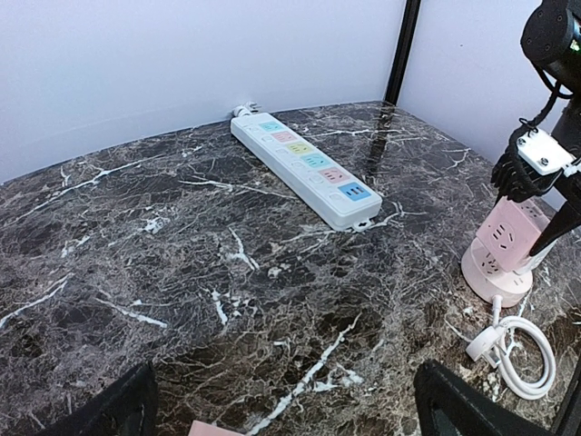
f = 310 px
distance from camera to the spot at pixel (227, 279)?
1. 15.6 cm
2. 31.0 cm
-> 2
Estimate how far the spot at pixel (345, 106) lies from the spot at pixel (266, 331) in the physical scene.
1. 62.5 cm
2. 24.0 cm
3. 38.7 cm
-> 1
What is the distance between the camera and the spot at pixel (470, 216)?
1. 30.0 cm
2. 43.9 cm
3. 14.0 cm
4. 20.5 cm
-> 2
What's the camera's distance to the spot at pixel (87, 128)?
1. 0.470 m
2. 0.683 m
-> 1
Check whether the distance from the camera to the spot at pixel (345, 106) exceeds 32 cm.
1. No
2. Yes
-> 2
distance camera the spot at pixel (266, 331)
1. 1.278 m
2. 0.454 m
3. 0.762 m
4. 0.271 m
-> 4
